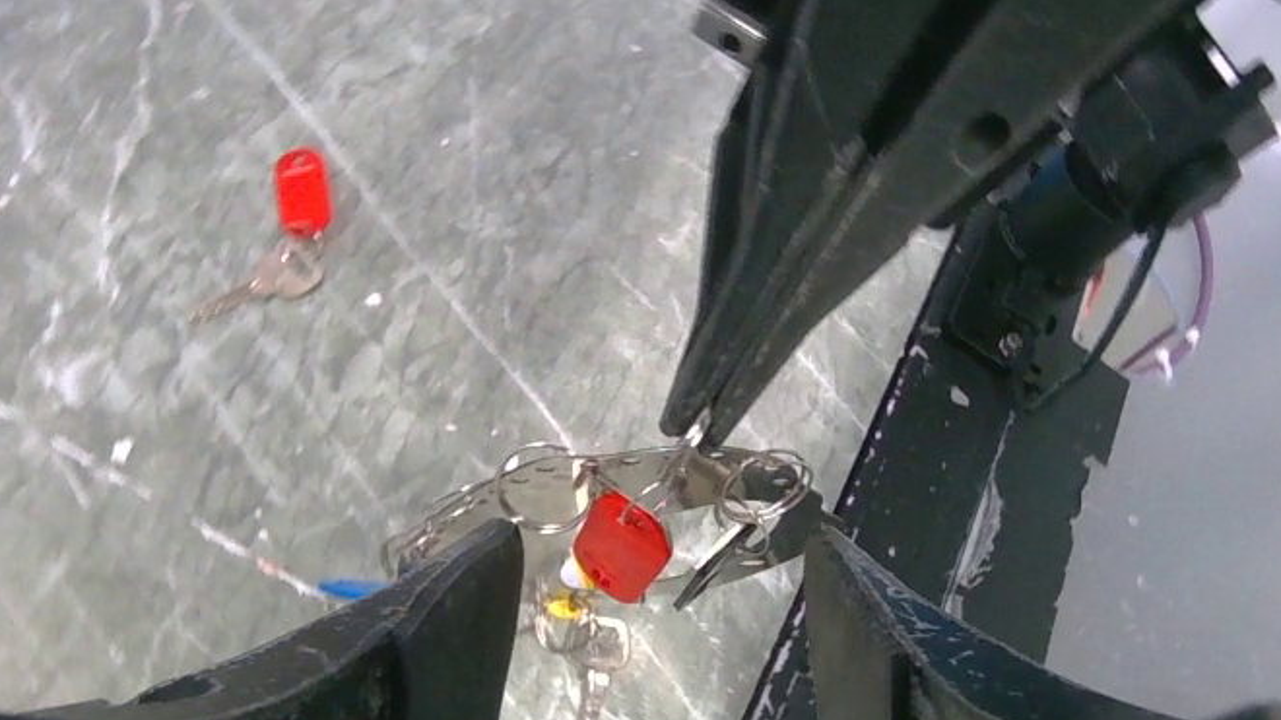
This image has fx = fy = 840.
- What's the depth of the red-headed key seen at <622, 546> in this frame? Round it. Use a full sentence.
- From the lens, the red-headed key seen at <622, 546> is about 19 centimeters away.
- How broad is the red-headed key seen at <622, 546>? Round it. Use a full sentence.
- The physical width of the red-headed key seen at <622, 546> comes out to 2 centimeters.
